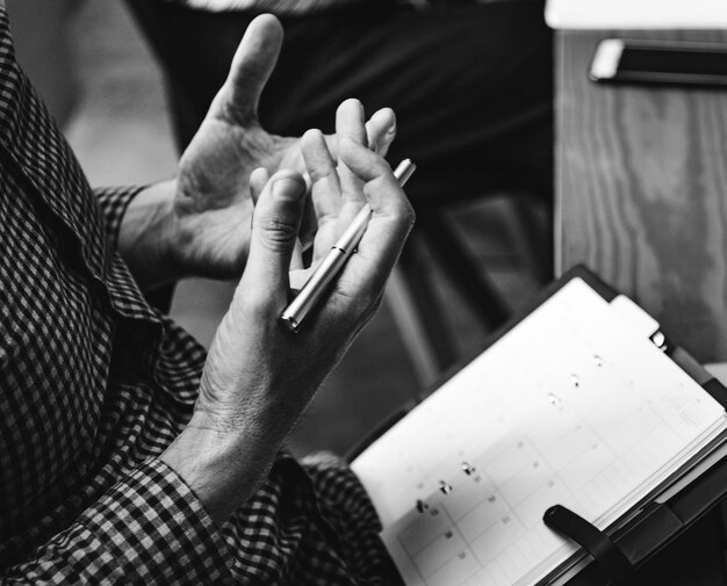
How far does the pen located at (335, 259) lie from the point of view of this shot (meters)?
0.771 metres.
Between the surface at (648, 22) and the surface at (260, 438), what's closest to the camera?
The surface at (260, 438).
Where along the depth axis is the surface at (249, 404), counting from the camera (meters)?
0.787 metres.
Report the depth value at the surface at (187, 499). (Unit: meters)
0.778 metres.
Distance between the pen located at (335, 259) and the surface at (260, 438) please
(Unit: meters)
0.121 metres.
